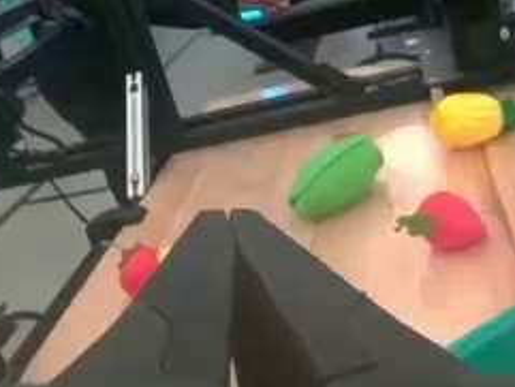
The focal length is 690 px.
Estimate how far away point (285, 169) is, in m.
0.683
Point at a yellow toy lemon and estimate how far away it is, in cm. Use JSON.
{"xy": [469, 118], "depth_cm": 57.4}
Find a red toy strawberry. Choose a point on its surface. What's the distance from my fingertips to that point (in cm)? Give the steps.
Where the fingertips would meet: at (235, 231), depth ≈ 10.9 cm
Red toy strawberry: at (445, 223), depth ≈ 45.1 cm
Ahead = object depth - fingertip depth = 45.1 - 10.9 = 34.2 cm
Right of the fingertips ≈ 17.1 cm
Down from the fingertips ≈ 5.4 cm
Distance = √(ahead² + right² + down²) = √(34.2² + 17.1² + 5.4²) = 38.6 cm
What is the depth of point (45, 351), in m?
0.500
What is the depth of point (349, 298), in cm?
7.4
